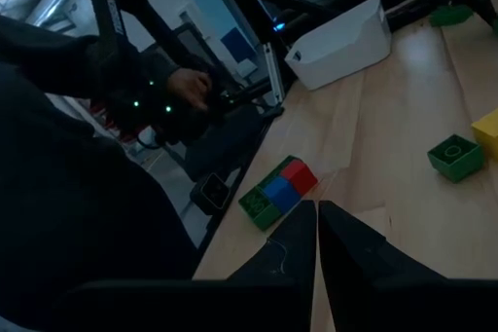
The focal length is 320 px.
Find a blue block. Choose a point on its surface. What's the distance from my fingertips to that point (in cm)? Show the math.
Where the fingertips would meet: pixel (319, 212), depth ≈ 10.9 cm
Blue block: pixel (279, 191), depth ≈ 37.4 cm
Ahead = object depth - fingertip depth = 37.4 - 10.9 = 26.5 cm
Right of the fingertips ≈ -2.1 cm
Down from the fingertips ≈ 2.0 cm
Distance = √(ahead² + right² + down²) = √(26.5² + (-2.1)² + 2.0²) = 26.7 cm
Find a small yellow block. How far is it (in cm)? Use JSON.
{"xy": [497, 128], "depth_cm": 25.9}
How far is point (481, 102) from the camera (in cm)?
34.0
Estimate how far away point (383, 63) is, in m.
0.565
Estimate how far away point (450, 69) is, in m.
0.425
